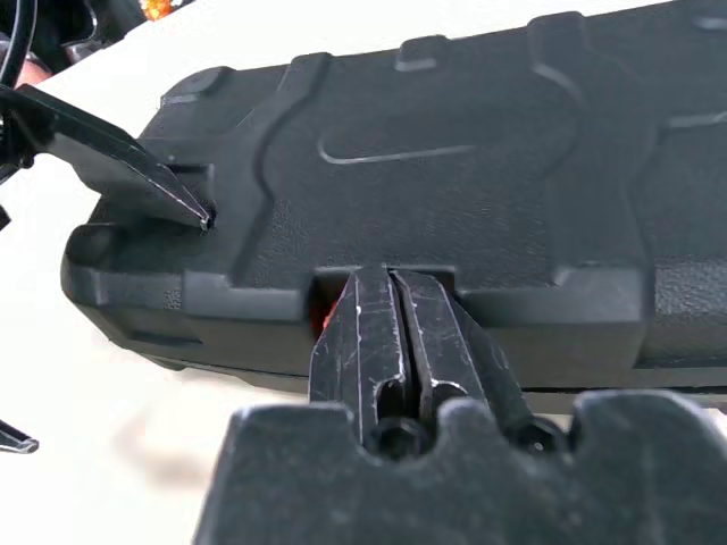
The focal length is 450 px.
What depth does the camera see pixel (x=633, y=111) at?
Approximately 126 mm.
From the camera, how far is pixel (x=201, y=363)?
Somewhere near 148 mm.
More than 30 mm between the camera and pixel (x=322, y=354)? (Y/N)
Y.
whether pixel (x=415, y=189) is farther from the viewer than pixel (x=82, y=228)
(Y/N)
N.
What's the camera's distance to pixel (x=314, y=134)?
Around 156 mm.
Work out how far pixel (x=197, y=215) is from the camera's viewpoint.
Around 136 mm.
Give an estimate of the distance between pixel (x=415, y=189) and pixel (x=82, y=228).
roughly 114 mm
